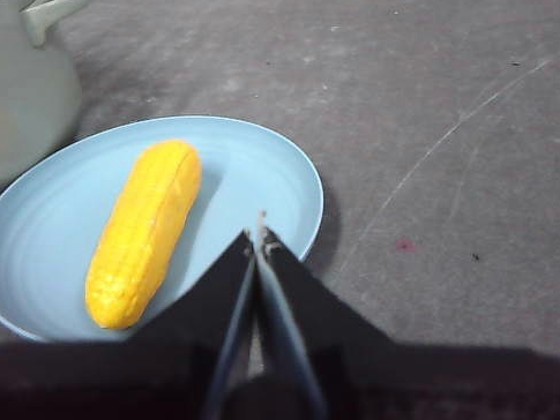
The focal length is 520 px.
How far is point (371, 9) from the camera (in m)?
0.615
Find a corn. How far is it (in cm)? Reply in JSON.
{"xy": [146, 225], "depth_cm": 27.3}
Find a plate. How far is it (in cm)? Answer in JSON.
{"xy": [271, 172], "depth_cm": 35.1}
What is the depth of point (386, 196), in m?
0.331
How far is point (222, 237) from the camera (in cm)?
30.9
